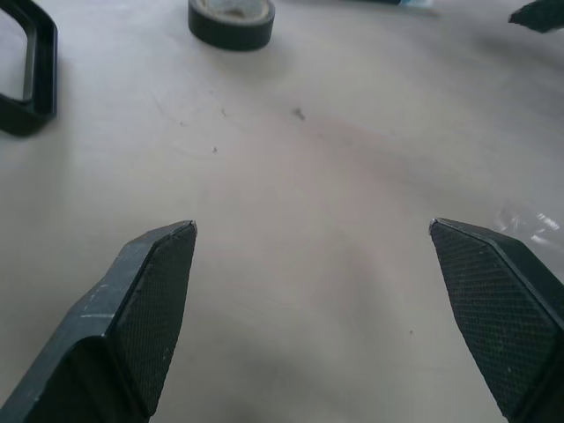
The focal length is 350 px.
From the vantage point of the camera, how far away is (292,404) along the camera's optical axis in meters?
0.097

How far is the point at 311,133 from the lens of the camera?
16.4 centimetres

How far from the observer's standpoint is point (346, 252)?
0.428 ft

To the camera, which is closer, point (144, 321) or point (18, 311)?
point (144, 321)

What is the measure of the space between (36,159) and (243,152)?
7.7cm

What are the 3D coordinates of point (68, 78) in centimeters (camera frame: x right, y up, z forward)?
(-9.4, 6.1, 15.2)

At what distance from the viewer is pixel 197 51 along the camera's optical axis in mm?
188

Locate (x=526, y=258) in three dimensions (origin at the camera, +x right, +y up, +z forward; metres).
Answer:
(0.049, -0.008, 0.069)

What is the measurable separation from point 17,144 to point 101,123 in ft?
0.099

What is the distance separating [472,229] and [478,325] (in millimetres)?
23

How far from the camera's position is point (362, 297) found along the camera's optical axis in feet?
0.397

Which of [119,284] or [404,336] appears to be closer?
[119,284]

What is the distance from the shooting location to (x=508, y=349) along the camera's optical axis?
6.7 cm

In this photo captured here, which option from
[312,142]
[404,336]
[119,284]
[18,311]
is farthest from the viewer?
[312,142]

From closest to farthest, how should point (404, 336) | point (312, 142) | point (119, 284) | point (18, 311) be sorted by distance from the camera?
point (119, 284)
point (18, 311)
point (404, 336)
point (312, 142)

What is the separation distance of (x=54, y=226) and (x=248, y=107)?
0.319 ft

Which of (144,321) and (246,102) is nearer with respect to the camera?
(144,321)

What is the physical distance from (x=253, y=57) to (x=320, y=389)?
6.66 inches

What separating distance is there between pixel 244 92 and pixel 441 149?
0.346 feet

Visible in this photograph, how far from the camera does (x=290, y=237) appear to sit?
0.128 m

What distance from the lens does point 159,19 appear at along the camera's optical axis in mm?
199

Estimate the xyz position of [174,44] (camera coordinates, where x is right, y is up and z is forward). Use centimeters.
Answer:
(-5.8, 9.4, 18.8)

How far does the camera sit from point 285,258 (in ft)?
0.404
